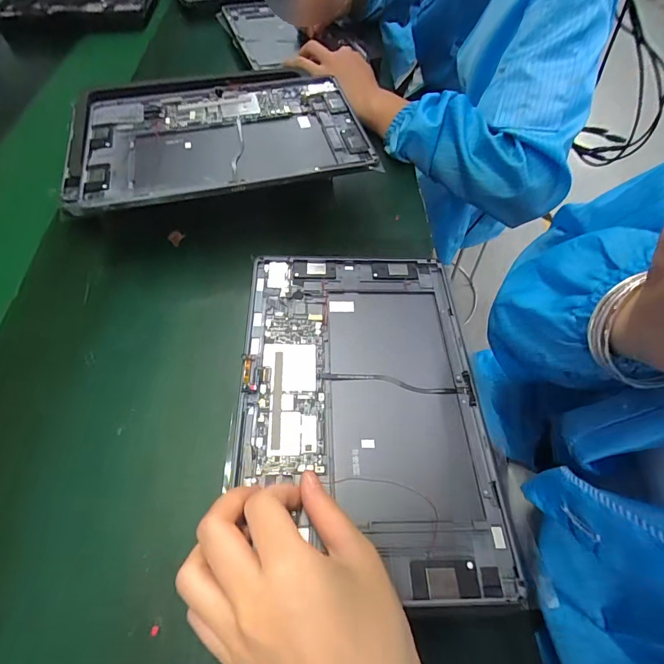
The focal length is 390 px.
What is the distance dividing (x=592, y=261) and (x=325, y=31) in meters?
0.62

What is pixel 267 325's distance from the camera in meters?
0.31

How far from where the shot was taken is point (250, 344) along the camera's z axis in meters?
0.30

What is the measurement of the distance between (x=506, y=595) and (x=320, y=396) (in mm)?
155

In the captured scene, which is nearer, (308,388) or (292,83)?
(308,388)

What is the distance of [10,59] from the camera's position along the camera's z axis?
29.02 inches

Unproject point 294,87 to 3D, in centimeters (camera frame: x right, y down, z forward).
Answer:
(-4.1, -26.5, 42.4)

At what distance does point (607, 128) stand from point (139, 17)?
0.89 metres

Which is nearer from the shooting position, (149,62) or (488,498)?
(488,498)

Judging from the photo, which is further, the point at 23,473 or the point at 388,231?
the point at 388,231

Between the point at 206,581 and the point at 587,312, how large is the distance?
0.24 m

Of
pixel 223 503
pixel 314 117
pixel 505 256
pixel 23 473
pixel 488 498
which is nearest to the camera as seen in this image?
pixel 223 503

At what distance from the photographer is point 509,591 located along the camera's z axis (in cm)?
21.5

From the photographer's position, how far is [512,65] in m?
0.42

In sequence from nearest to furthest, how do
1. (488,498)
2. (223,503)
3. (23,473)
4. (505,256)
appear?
(223,503) < (488,498) < (23,473) < (505,256)

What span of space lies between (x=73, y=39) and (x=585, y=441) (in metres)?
1.00

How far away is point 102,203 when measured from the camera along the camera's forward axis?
0.32 m

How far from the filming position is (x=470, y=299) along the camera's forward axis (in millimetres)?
1294

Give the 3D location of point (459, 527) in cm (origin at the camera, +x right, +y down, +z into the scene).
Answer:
(7.6, 11.7, 23.4)

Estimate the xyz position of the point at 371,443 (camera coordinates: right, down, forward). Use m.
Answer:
(0.026, 0.075, 0.261)

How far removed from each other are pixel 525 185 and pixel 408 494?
34.7 centimetres

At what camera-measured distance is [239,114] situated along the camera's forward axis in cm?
39.4

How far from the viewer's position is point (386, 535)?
23.0cm
